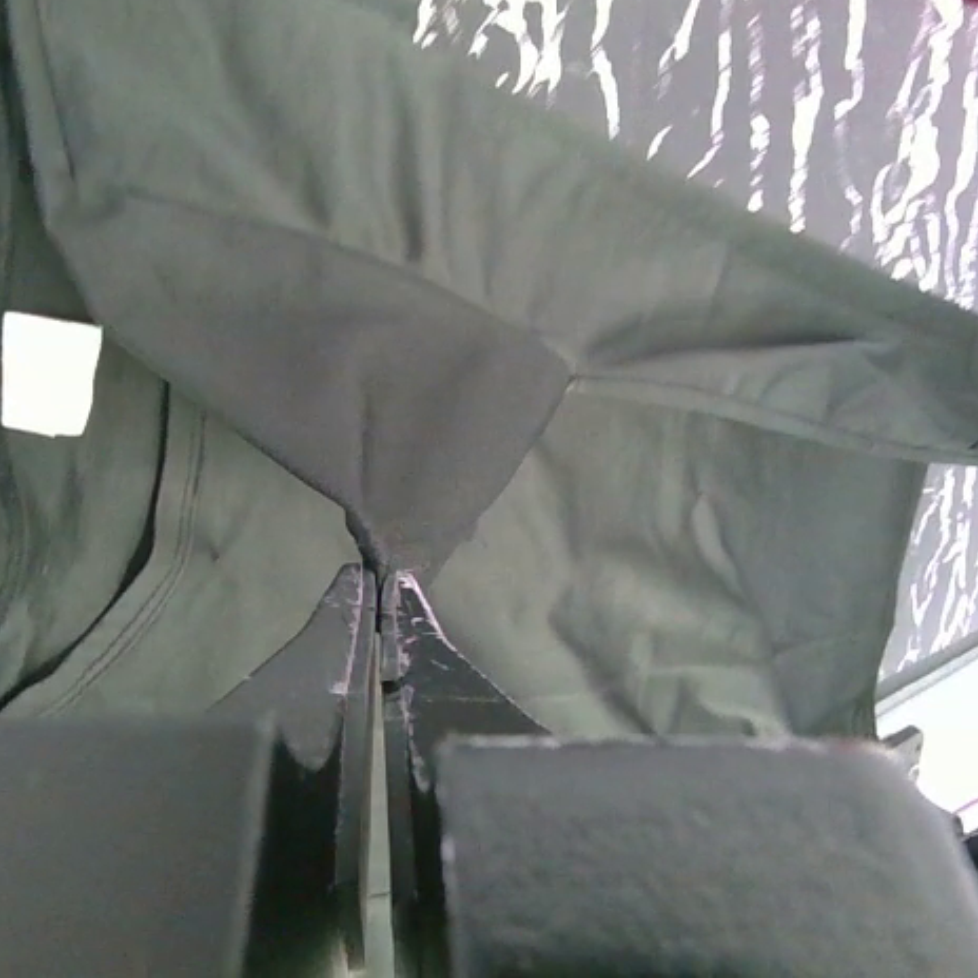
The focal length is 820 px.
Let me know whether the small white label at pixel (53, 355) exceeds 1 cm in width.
yes

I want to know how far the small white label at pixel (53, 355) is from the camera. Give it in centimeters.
23.1 cm

